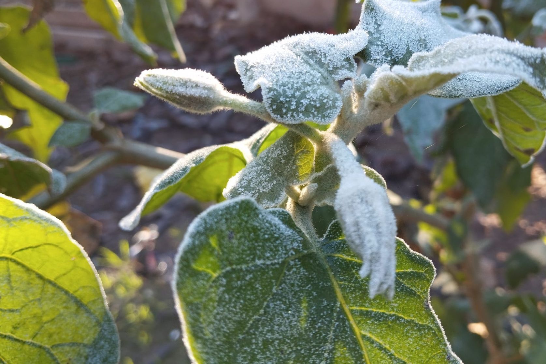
How long is the fuzzy flower bud at pixel [365, 221] please, in cm? No need to be exact. Answer: Looks like 4 cm.
Camera-to-sunlit leaf at pixel [192, 179] range, in cm? No need to be exact. Answer: About 28 cm from the camera.
